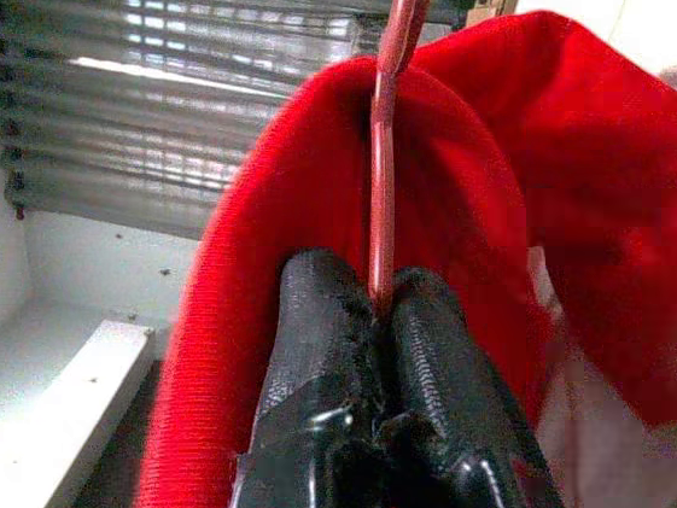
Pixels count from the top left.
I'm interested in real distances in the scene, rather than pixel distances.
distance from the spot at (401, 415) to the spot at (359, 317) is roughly 1.4 centimetres
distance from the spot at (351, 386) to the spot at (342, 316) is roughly 1.2 centimetres
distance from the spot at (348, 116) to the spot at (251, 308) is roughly 5.3 centimetres
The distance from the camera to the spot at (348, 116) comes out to 11.1 centimetres.
